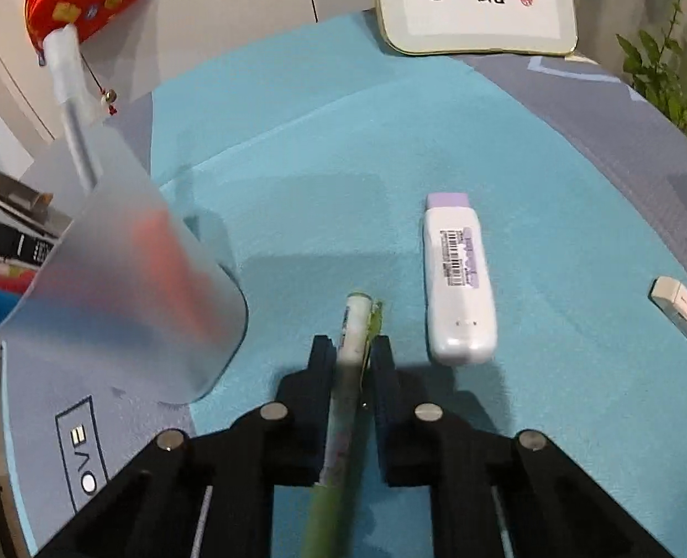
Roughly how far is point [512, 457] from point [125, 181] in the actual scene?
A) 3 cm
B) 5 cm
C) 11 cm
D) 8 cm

C)

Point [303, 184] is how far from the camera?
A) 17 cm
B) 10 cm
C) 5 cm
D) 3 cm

A)

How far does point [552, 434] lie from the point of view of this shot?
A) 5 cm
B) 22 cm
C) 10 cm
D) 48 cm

C)

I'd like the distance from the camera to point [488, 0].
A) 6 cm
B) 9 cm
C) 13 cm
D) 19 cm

D)

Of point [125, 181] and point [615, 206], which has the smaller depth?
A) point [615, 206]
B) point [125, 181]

B)

